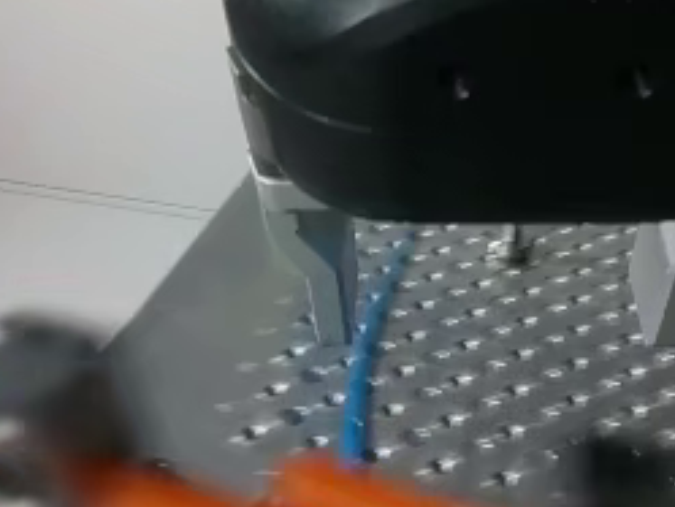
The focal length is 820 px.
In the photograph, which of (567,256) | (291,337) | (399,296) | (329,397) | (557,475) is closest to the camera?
(557,475)

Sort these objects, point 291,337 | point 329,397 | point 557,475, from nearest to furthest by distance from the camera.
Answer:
point 557,475 → point 329,397 → point 291,337

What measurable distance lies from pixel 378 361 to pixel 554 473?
0.246 feet

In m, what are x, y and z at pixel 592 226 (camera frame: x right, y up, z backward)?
(0.117, 0.013, -0.368)

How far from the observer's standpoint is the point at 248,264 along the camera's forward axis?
1.136 feet

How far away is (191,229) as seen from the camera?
1693mm

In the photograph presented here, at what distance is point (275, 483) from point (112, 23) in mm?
1406

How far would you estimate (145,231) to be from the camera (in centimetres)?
168.3

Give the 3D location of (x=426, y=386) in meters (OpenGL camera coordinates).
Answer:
(0.031, -0.046, -0.282)

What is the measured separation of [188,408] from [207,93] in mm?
1331

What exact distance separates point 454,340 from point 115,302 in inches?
50.11

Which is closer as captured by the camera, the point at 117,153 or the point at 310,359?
the point at 310,359

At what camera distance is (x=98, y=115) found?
1640 mm

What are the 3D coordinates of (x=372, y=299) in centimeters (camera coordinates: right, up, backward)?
(1.4, -1.8, -32.7)

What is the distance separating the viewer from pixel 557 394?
0.277 metres

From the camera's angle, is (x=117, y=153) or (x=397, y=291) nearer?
(x=397, y=291)

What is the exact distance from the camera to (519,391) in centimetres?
28.1

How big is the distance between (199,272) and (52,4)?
1.340 m

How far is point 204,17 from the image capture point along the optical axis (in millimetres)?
1461

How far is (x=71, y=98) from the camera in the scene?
5.372 feet

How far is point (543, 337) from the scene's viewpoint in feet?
0.995

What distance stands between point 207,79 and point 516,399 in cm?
133.9
